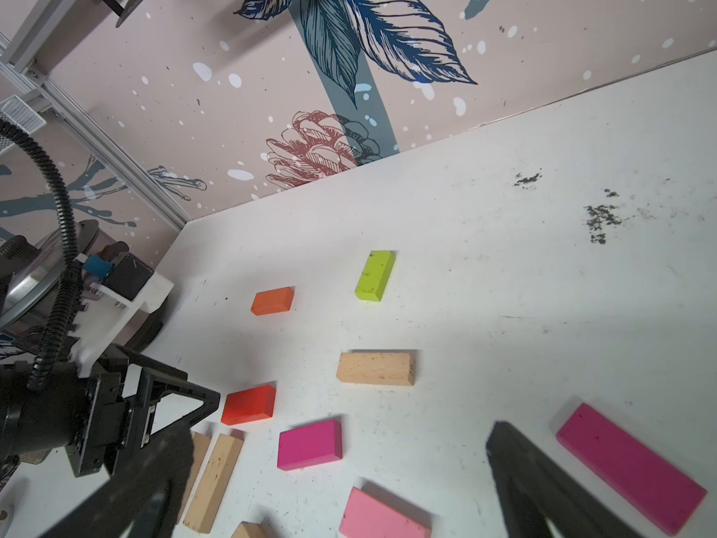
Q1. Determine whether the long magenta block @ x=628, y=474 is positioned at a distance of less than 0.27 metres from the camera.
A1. yes

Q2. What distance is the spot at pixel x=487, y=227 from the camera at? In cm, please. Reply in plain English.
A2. Along the camera's viewing axis, the spot at pixel x=487, y=227 is 35.5 centimetres out.

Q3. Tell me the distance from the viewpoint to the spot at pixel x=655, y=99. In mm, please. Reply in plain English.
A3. From the viewpoint of this photo, the spot at pixel x=655, y=99 is 362 millimetres away.

